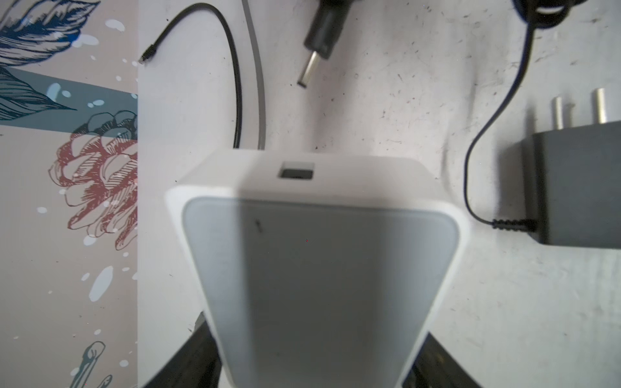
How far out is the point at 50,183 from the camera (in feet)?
1.248

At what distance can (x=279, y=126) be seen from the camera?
219mm

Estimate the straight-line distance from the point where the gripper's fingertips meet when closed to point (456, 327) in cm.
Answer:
11.0

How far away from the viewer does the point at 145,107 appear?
15.92 inches

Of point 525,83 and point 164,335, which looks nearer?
point 525,83

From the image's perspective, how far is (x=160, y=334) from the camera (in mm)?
402

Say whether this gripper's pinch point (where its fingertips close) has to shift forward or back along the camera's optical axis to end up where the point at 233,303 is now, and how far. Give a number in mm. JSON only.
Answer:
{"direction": "back", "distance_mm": 30}

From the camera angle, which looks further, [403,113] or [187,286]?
[187,286]

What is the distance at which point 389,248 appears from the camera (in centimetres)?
5.1

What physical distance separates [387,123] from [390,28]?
0.206 feet

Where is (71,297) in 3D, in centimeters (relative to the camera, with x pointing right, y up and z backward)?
(-45.4, -19.4, -41.6)

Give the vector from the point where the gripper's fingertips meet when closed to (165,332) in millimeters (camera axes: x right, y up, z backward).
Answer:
(-257, -189, -296)

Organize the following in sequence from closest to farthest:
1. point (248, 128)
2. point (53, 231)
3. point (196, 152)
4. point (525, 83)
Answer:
point (525, 83), point (248, 128), point (196, 152), point (53, 231)

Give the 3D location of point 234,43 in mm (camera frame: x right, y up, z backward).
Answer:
(-87, 158, -254)

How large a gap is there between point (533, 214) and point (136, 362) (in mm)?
750

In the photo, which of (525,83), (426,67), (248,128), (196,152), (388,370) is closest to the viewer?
(388,370)

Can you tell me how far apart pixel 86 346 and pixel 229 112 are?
1.808 feet

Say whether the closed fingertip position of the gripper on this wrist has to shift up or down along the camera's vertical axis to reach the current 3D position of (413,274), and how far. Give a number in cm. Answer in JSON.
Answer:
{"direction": "up", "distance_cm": 3.1}

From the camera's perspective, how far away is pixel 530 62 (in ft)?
0.383

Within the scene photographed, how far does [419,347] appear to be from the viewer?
67 mm

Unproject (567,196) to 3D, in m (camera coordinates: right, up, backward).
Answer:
(0.112, -0.003, -0.094)

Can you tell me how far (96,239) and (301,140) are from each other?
496 millimetres

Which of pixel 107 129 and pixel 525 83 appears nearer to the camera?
pixel 525 83

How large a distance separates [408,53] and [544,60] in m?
0.070

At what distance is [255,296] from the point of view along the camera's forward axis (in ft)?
0.203

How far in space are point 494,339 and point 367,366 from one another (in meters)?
0.109

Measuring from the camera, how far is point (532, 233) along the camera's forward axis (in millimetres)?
112
